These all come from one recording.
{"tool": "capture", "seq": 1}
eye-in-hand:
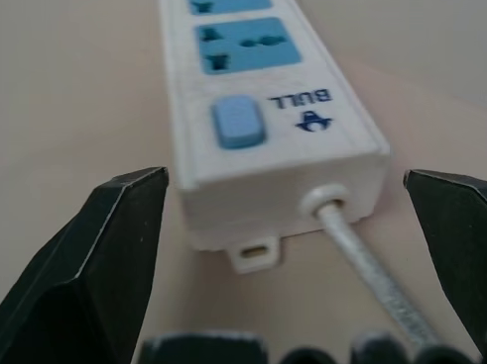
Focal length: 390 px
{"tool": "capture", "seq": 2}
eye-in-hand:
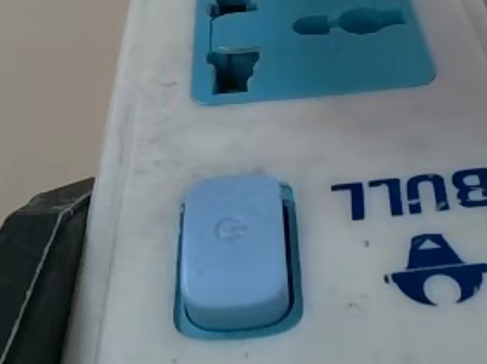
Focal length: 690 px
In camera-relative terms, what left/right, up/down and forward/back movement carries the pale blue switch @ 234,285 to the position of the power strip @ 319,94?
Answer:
right 0.4 inches, up 0.8 inches, forward 0.8 inches
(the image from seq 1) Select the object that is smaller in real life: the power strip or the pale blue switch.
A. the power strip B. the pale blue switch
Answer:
B
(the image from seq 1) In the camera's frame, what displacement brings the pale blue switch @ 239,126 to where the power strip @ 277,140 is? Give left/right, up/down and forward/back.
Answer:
right 0.4 inches, down 0.2 inches, forward 0.1 inches
